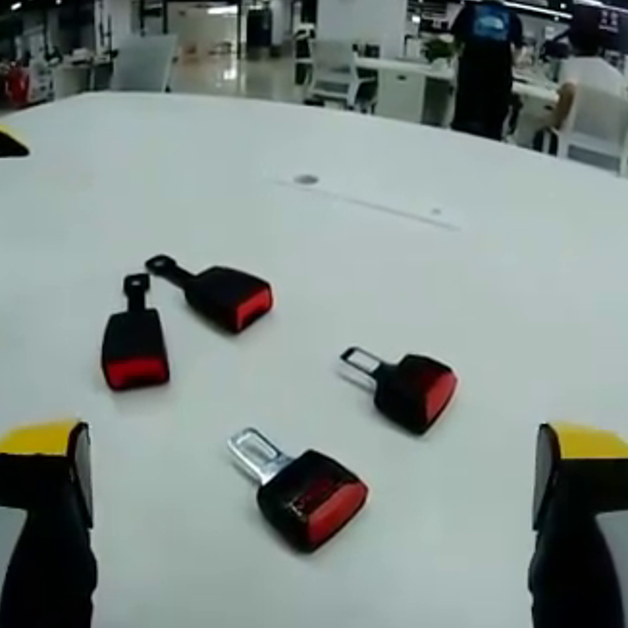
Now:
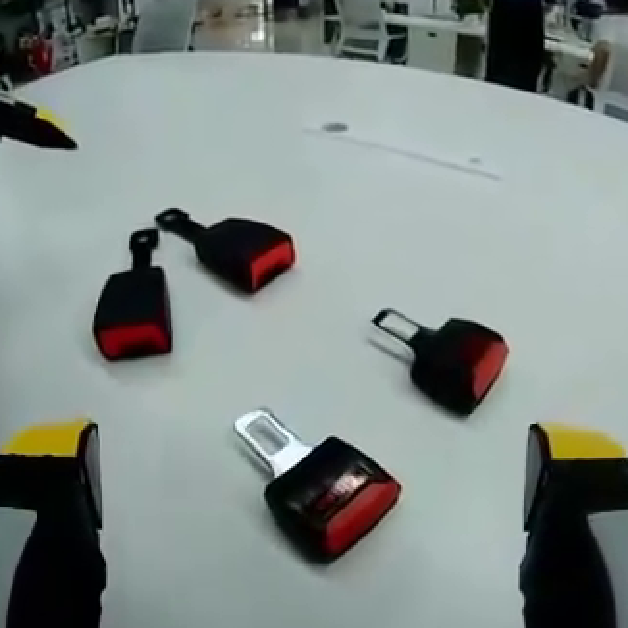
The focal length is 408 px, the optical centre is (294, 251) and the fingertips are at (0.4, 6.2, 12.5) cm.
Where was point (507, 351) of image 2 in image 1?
[456, 381]
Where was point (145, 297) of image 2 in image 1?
[144, 335]
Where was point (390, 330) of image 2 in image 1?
[356, 364]
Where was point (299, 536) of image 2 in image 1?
[286, 530]
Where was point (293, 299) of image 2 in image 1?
[273, 339]
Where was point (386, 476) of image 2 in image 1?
[356, 480]
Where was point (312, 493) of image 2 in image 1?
[297, 493]
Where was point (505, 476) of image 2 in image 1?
[456, 483]
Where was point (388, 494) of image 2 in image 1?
[358, 494]
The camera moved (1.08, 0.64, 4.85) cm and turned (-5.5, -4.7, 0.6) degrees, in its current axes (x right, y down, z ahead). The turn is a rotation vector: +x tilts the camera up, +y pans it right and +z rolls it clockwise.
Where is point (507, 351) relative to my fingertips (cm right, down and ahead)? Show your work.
Match in image 1: (456, 381)
Lens distortion: too large to triangulate
Depth by eye ≈ 22.8 cm
Right of the camera ≈ 13.5 cm
Down from the camera ≈ 6.3 cm
From the fingertips = (right, down, depth) - fingertips = (13.5, 6.3, 22.8) - (0.4, 6.2, 12.5) = (13.1, 0.1, 10.3) cm
Would the fingertips close on that exact spot? no
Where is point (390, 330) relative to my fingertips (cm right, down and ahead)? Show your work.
Match in image 1: (356, 364)
Lens distortion: small
Corrected for the turn = (356, 364) rotated by (5.5, 4.7, -0.6) degrees = (390, 323)
Disparity in y = 323 - 330 = -7 px, too small to triangulate
Depth by eye ≈ 26.5 cm
Right of the camera ≈ 6.4 cm
Down from the camera ≈ 5.3 cm
From the fingertips = (right, down, depth) - fingertips = (6.4, 5.3, 26.5) - (0.4, 6.2, 12.5) = (6.0, -0.9, 14.0) cm
Would the fingertips close on that exact spot? no
